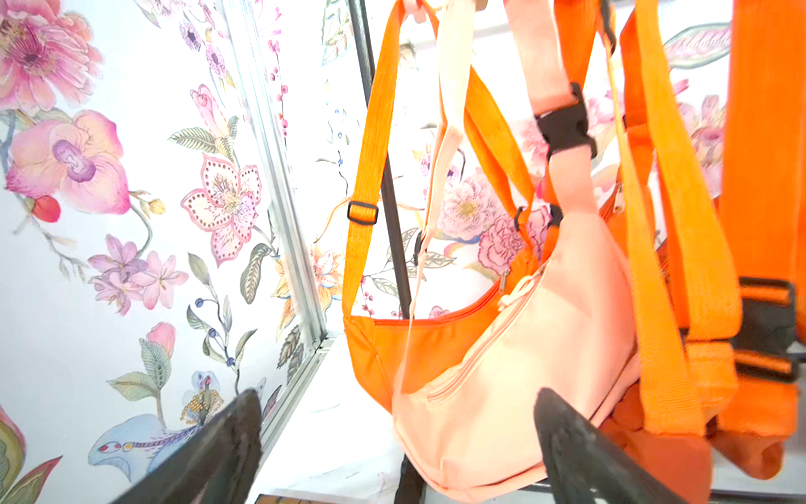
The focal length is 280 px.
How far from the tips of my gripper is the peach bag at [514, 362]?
About 23 centimeters.
